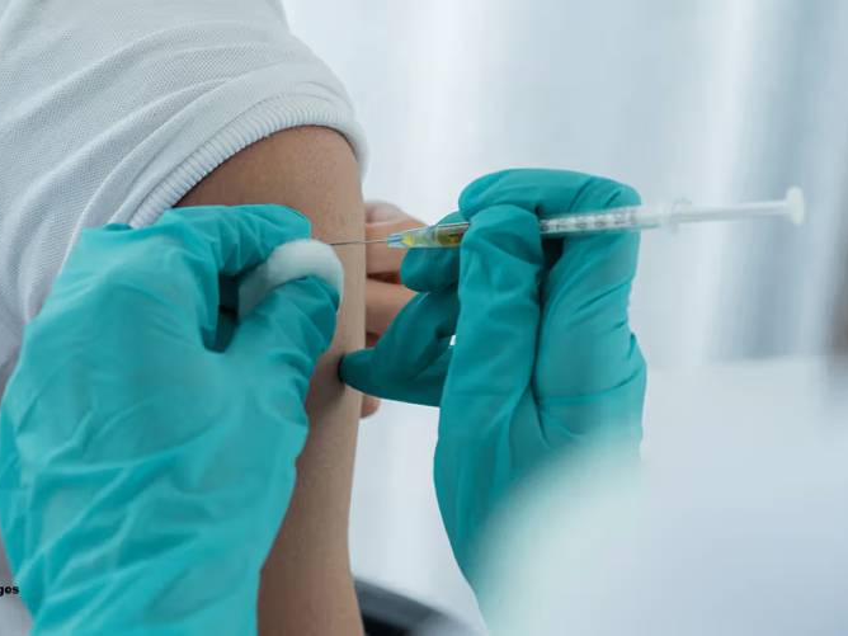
**Question:** The teal latex glove at [516, 342] is how far from the camera?
**Answer:** About 385 millimeters.

**Question:** Give the depth of the surface at [503, 201] relative to the camera.
**Answer:** About 397 millimeters.

**Question:** Between the surface at [692, 533] and the syringe at [611, 221], which is further from where the shot was taken?
**Answer:** The syringe at [611, 221].

**Question:** camera to the cotton ball at [290, 271] distance pls
**Answer:** About 364 millimeters.

**Question:** Depth check: is the syringe barrel at [604, 221] in front of the surface at [74, 485] from the camera's point of view? True or false?
**Answer:** False.

**Question:** Judge whether the surface at [98, 352] lies more than 600 millimeters away from the camera. True or false?
**Answer:** False.

